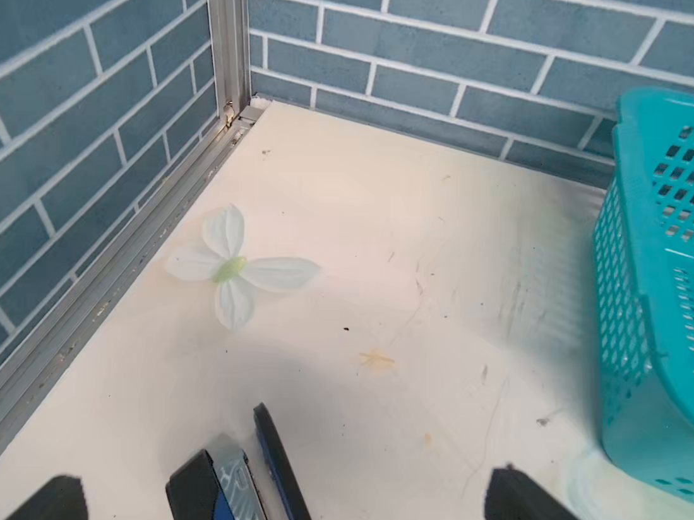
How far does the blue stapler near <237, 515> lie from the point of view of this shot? Roughly 8.5 inches from the viewpoint.
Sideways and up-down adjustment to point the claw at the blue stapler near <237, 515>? Adjust 0.9 inches left and 5.0 inches down.
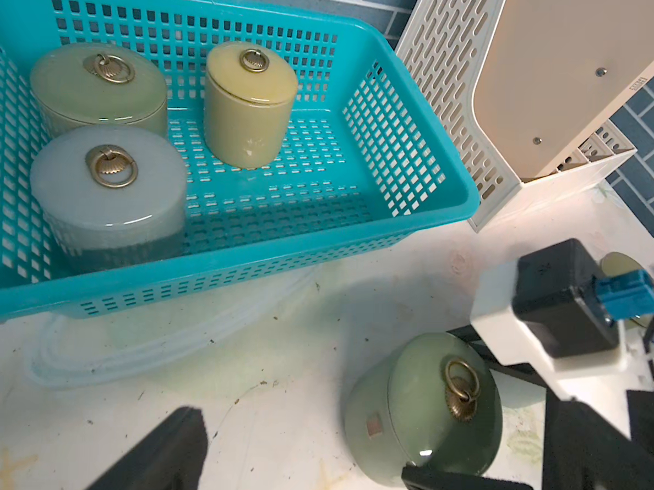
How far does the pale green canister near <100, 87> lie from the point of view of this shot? Roughly 10.0 inches from the viewpoint.
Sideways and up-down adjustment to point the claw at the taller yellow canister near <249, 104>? Adjust 4.4 inches left and 0.5 inches up.
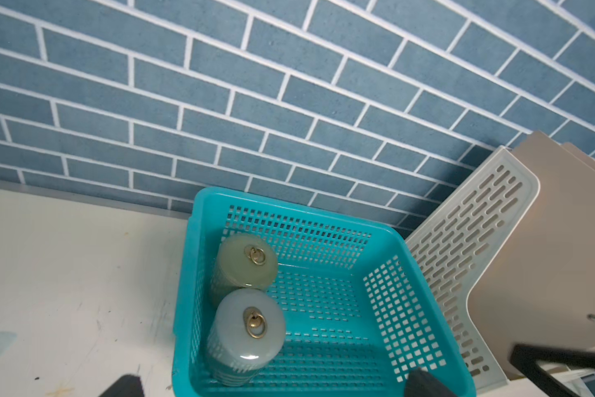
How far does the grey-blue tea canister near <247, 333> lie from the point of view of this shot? Roughly 11.3 inches from the viewpoint.
